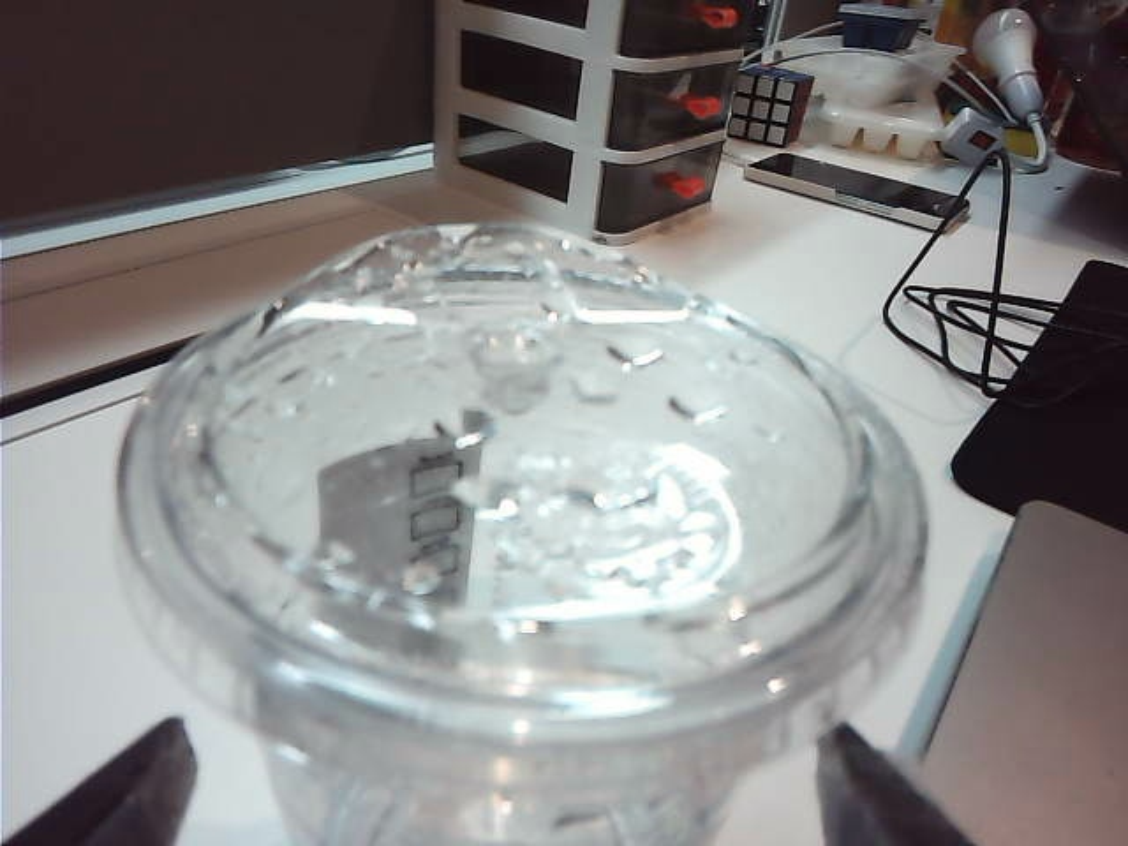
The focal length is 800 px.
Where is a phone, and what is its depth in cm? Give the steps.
Position in the image: (910, 203)
Edges: (760, 162), (965, 219)
Apparent size = √((965 - 760)² + (219 - 162)²) = 213 px
Physical size ≈ 16.3 cm
Depth = focal length × physical size / apparent size = 800 × 16.3 / 213 = 61.2 cm
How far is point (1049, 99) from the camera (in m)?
0.870
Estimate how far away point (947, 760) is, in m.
0.183
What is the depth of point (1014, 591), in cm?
23.4
